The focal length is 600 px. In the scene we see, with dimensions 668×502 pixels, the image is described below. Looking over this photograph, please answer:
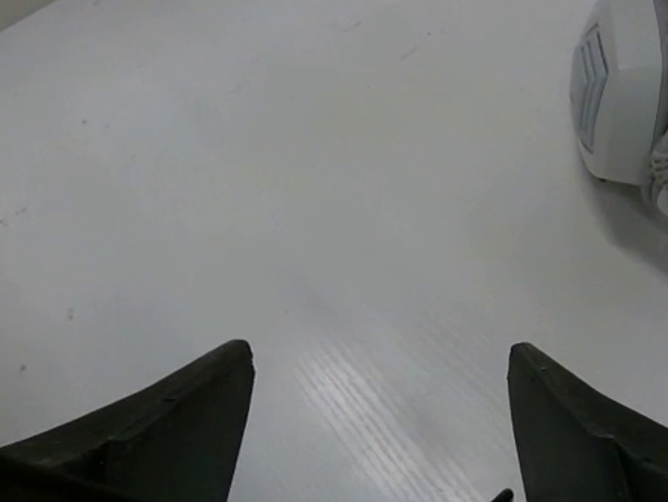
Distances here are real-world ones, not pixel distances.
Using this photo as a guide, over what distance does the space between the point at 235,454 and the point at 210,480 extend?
0.058ft

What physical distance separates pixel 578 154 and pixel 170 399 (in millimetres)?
312

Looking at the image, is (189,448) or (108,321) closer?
(189,448)

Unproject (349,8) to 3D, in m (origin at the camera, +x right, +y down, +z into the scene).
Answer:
(0.014, -0.200, 0.500)

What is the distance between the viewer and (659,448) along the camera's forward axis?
0.075 m

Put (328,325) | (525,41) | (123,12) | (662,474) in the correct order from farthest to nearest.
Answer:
1. (123,12)
2. (525,41)
3. (328,325)
4. (662,474)

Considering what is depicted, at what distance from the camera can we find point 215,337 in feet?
1.128

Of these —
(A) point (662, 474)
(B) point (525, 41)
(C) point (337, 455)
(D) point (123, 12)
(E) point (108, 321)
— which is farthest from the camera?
(D) point (123, 12)

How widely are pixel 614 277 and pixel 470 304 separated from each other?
0.250 feet

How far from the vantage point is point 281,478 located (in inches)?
11.21

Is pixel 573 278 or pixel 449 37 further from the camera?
pixel 449 37

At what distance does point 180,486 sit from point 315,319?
23.0 cm

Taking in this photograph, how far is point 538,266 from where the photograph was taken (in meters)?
0.312

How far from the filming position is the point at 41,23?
62.0cm

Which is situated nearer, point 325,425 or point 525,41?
point 325,425

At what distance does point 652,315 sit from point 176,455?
0.838 ft

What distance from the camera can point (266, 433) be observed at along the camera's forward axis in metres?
0.301

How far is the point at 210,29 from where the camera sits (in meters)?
0.536

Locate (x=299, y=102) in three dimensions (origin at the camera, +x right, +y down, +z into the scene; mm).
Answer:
(-24, -109, 447)

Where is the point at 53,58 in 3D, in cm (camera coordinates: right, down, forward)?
(-25.3, -17.4, 57.5)

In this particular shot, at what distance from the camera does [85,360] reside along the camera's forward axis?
36.0 centimetres

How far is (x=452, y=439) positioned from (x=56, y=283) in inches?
10.93

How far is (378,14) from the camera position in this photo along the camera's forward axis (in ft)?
1.594
